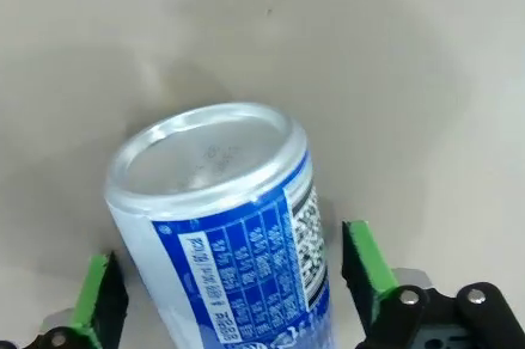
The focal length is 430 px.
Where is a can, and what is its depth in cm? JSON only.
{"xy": [227, 233], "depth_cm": 9.4}
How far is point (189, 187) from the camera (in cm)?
9.6
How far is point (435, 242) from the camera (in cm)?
16.1
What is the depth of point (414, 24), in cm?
12.6
